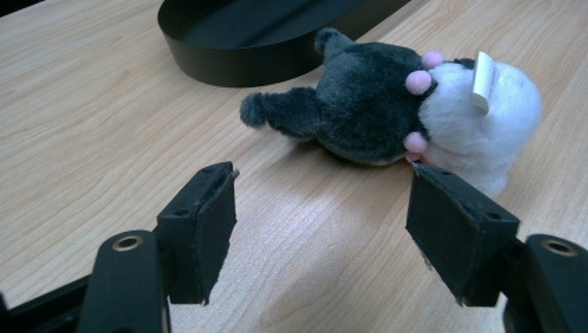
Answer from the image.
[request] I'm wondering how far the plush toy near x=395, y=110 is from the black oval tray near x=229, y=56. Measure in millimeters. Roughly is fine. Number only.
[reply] 121
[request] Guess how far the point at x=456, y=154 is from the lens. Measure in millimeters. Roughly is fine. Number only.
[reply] 129
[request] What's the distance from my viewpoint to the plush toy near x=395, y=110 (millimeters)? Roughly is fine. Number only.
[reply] 133
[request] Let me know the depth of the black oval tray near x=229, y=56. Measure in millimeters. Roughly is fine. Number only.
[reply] 201
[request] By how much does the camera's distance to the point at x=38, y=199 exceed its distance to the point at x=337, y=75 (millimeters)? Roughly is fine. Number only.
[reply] 31
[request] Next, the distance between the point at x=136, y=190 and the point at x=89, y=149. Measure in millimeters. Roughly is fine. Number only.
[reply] 57
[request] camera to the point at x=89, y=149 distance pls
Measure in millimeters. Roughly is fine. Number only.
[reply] 196
